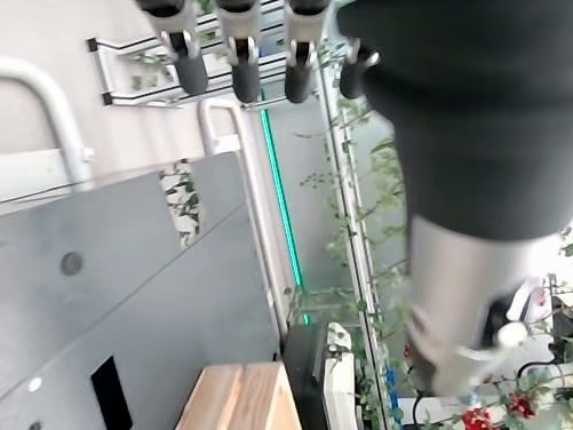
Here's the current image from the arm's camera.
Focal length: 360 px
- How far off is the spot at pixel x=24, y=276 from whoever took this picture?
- approx. 25.4 centimetres
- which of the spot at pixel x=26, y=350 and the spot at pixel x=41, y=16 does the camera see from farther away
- the spot at pixel x=41, y=16
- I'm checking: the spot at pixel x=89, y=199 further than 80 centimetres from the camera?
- no
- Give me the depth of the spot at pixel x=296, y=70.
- approx. 16.4 centimetres
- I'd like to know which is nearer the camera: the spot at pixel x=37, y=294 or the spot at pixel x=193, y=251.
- the spot at pixel x=37, y=294
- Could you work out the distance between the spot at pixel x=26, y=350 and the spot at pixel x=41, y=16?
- approx. 76.7 centimetres
